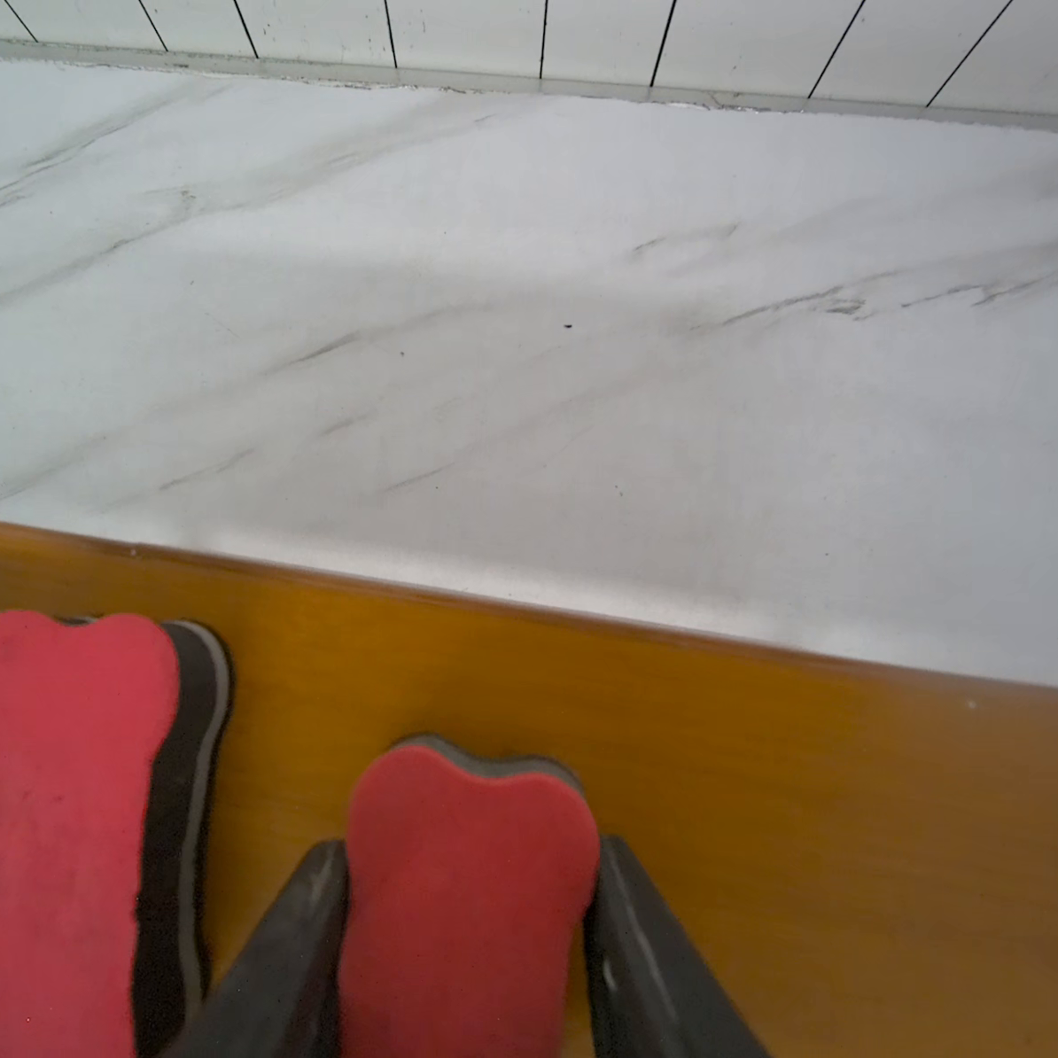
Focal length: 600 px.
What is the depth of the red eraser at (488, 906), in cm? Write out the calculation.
Real size ≈ 2.9 cm
Endpoints: (350, 898), (584, 912)
Size in the image = √((584 − 350)² + (912 − 898)²) = 234 px
Distance = focal length × real size / size in the image = 600 × 2.9 / 234 = 7.4 cm
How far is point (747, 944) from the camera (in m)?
0.098
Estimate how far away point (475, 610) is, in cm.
11.2
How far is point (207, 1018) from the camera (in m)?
0.061
